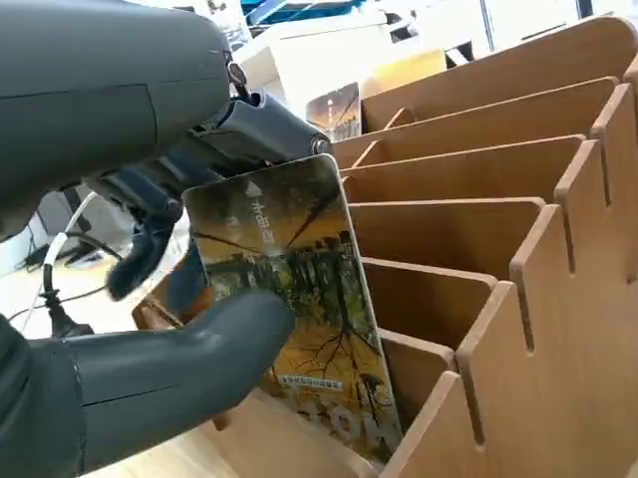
is the camera less than 300 millimetres away from the spot at (527, 119) yes
Give me the depth of the spot at (438, 96). Measure in millimetres. Roughly is fine. Leave out the unit. 226
Answer this for the image: the spot at (594, 47) closer to the camera than the spot at (428, 113)? yes
Guess how far the spot at (459, 97) is from the lens. Measure in millimetres. Roughly is fine. Leave out the unit. 219
Who's closer to the camera, the spot at (362, 189) or the spot at (343, 132)? spot at (362, 189)
If you stretched a string from the spot at (343, 132) straight to the spot at (438, 96), how long would it be (millimetres)? Roughly is fine. Leave out the unit. 67
